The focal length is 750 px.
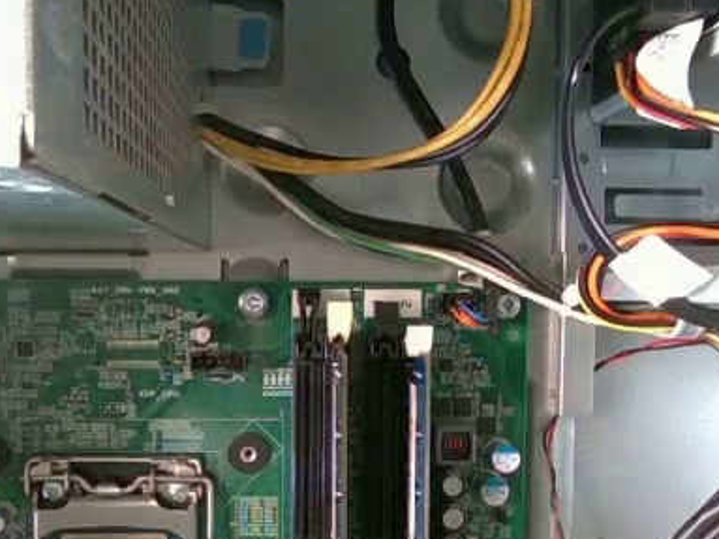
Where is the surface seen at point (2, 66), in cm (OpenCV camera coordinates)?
(-3.3, -1.9, 6.9)

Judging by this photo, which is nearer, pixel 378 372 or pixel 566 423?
pixel 378 372

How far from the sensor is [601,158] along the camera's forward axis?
22.7 cm

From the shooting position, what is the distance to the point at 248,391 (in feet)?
0.691

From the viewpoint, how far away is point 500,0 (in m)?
0.232

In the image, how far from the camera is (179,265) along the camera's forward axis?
218 mm

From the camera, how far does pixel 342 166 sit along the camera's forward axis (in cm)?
18.2

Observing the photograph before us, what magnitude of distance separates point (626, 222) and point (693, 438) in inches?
2.87

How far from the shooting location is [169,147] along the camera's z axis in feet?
0.493

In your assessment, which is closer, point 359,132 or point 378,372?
point 378,372

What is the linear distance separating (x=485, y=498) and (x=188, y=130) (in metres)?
0.127

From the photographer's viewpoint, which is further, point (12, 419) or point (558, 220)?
point (558, 220)

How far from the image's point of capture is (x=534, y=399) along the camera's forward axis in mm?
226

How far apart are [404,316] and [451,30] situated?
8.7cm

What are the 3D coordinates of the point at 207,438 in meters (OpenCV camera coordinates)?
(-0.044, 0.049, 0.209)

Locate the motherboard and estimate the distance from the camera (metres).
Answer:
(83, 382), 0.206 metres

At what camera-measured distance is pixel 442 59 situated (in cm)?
23.0
